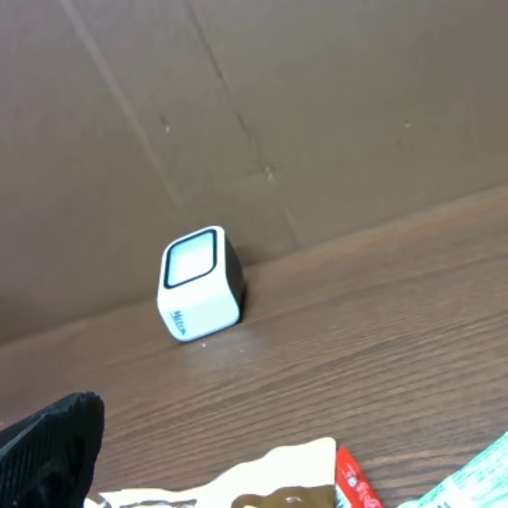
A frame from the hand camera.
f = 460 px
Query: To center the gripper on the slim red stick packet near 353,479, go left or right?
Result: Right.
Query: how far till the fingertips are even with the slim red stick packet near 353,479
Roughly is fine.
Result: 13 cm.
